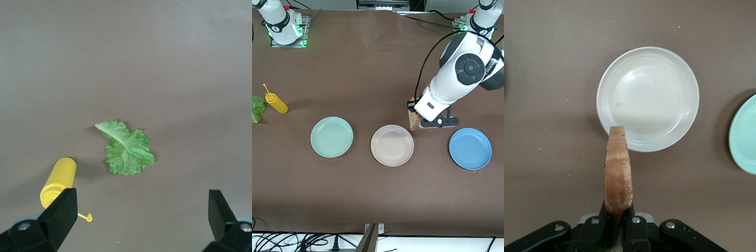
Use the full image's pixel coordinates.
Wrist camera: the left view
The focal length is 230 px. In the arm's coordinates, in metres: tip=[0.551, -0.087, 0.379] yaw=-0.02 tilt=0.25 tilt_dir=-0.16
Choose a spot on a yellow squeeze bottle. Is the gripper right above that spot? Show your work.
Yellow squeeze bottle: pixel (59, 182)
Where the gripper would land: (114, 115)
Gap right in the image: about -0.109 m
Gap up in the image: about -0.099 m
Image right, in the arm's axes = (cos(yaw), sin(yaw)) = (cos(-0.02), sin(-0.02)) = (1.000, -0.020)
Image up, in the arm's axes = (-sin(yaw), cos(yaw)) = (0.020, 1.000)
Move = gap right * image right + gap up * image up = -0.109 * (1.000, -0.020) + (-0.099) * (0.020, 1.000) = (-0.111, -0.097) m
Target = tip + move = (0.551, -0.087) + (-0.111, -0.097) = (0.440, -0.184) m
Distance to move = sqrt((-0.111)^2 + (-0.097)^2) = 0.147 m
Lined up (within 0.02 m)? 0.147 >= 0.02, so no
